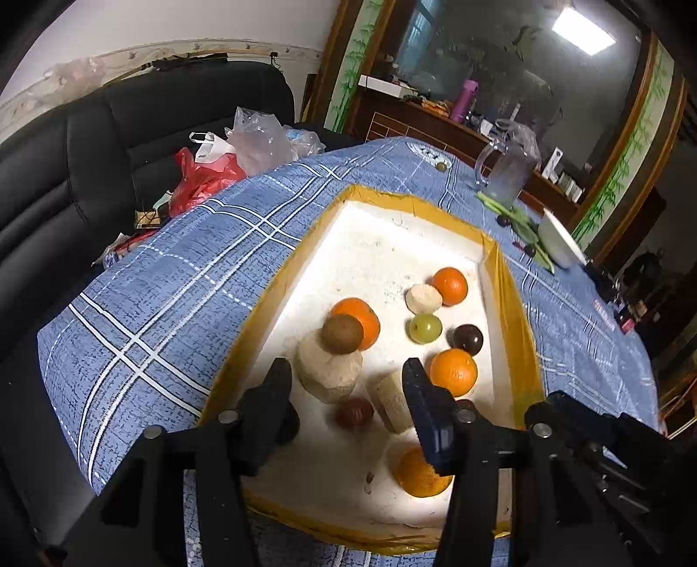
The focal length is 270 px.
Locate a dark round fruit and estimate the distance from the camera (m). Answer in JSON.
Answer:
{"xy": [467, 339], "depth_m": 0.196}

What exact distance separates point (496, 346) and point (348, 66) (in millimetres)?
1577

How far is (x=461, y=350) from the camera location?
0.178 m

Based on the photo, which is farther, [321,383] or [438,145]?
[438,145]

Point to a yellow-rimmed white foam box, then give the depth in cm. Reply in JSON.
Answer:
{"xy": [391, 201], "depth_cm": 28.5}

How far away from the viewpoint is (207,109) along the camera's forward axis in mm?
687

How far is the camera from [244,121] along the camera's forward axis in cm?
53.5

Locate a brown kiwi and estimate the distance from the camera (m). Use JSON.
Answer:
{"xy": [343, 334], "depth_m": 0.135}

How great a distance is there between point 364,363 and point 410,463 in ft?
0.252

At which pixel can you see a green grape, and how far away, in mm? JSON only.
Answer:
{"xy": [425, 328], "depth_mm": 193}

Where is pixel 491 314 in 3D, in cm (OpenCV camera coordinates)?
(14.5, 2.0, 24.2)

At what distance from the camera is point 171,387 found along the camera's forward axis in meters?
0.120

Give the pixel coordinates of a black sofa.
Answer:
(87, 144)

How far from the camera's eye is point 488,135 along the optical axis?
976mm

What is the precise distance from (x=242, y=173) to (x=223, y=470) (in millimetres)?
678

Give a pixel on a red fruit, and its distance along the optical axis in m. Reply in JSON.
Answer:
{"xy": [354, 413], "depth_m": 0.143}

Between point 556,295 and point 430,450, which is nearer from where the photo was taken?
point 430,450

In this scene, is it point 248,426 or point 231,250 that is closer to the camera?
point 248,426

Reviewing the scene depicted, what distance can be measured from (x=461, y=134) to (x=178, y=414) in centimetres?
128.4

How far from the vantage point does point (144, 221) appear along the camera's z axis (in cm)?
57.0

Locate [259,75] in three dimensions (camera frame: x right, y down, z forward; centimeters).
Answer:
(-36.9, -92.0, 80.7)

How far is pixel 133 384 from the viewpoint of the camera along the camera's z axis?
107mm

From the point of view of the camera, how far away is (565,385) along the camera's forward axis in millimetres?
218
